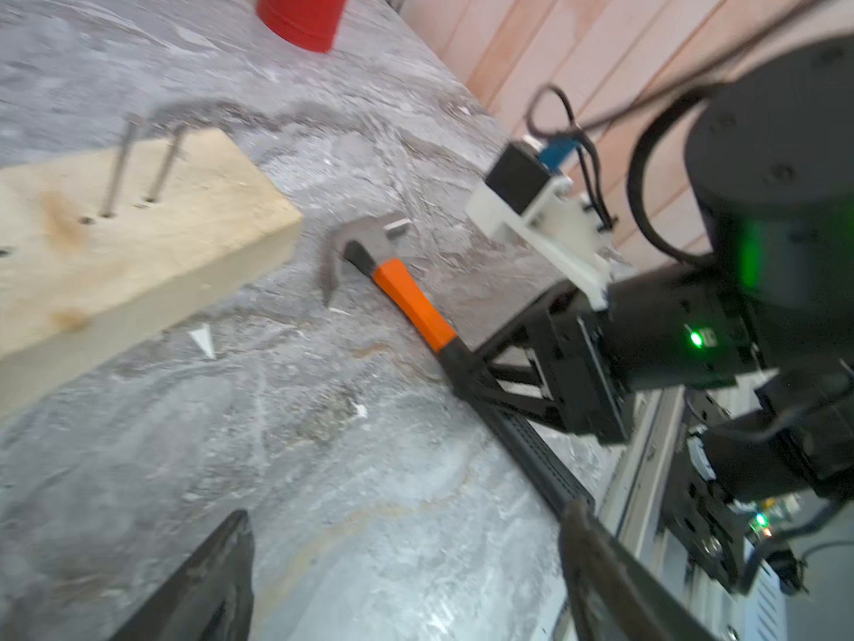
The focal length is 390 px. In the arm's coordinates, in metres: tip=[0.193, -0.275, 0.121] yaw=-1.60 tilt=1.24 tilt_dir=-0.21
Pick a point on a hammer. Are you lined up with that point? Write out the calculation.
Hammer: at (410, 297)
Spot straight below the gripper: (291, 586)
Error right in the image ≈ 0.049 m
Error up in the image ≈ 0.160 m
Image right, in the arm's axes = (cos(yaw), sin(yaw)) = (cos(-1.60), sin(-1.60)) = (-0.029, -1.000)
Image up, in the arm's axes = (-sin(yaw), cos(yaw)) = (1.000, -0.029)
Move = error right × image right + error up × image up = 0.049 × (-0.029, -1.000) + 0.160 × (1.000, -0.029) = (0.159, -0.054) m
Target = tip + move = (0.193, -0.275) + (0.159, -0.054) = (0.352, -0.329) m
Distance to move = √(0.159² + (-0.054)²) = 0.168 m
Lined up (within 0.02 m)? 0.168 ≥ 0.02, so no
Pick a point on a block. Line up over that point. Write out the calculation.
Block: at (38, 255)
Spot straight below the gripper: (291, 586)
Error right in the image ≈ -0.131 m
Error up in the image ≈ 0.091 m
Image right, in the arm's axes = (cos(yaw), sin(yaw)) = (cos(-1.60), sin(-1.60)) = (-0.029, -1.000)
Image up, in the arm's axes = (-sin(yaw), cos(yaw)) = (1.000, -0.029)
Move = error right × image right + error up × image up = -0.131 × (-0.029, -1.000) + 0.091 × (1.000, -0.029) = (0.095, 0.128) m
Target = tip + move = (0.193, -0.275) + (0.095, 0.128) = (0.288, -0.147) m
Distance to move = √(0.095² + 0.128²) = 0.159 m
Lined up already (within 0.02 m)? 0.159 ≥ 0.02, so no
